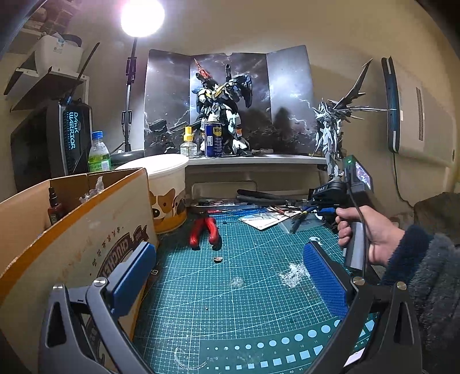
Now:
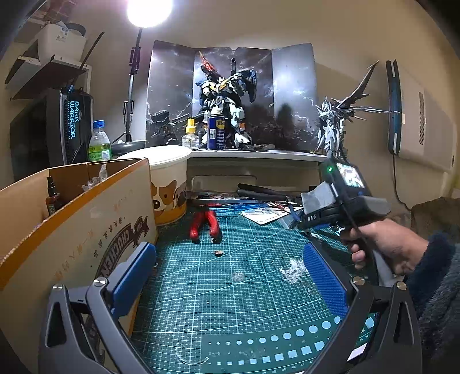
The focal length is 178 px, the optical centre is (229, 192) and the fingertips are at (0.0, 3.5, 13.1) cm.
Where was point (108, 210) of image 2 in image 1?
[107, 220]
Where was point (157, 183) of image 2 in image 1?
[155, 192]
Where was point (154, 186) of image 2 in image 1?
[153, 195]
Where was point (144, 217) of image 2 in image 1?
[143, 226]
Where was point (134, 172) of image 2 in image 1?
[132, 182]
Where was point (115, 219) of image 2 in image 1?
[113, 228]
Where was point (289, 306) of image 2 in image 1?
[288, 311]
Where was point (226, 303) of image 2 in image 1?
[224, 309]
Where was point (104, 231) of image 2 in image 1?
[102, 240]
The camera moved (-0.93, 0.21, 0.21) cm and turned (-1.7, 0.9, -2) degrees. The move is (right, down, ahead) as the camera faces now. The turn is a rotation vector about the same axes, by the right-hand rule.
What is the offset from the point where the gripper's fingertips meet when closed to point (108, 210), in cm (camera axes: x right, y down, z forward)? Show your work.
Match in image 1: (107, 220)
Lens distortion: too large to triangulate
Estimated depth: about 13.4 cm
Right of the camera: about -10.9 cm
Down from the camera: about 1.6 cm
From the fingertips = (right, down, depth) - fingertips = (-10.9, 1.6, 13.4) - (0.0, 3.5, 13.1) = (-10.9, -1.9, 0.3) cm
If I closed now, would that point be between the fingertips? no
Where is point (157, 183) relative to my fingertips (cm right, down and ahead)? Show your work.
Match in image 1: (155, 192)
Lens distortion: small
Without the rotation = (155, 192) rotated by (1.7, -0.9, 2) degrees = (152, 184)
Shift in x = 152 - 157 = -5 px, too small to triangulate
Estimated depth: about 30.8 cm
Right of the camera: about -13.3 cm
Down from the camera: about -1.7 cm
From the fingertips = (right, down, depth) - fingertips = (-13.3, -1.7, 30.8) - (0.0, 3.5, 13.1) = (-13.3, -5.2, 17.7) cm
If I closed now, would that point be between the fingertips? no
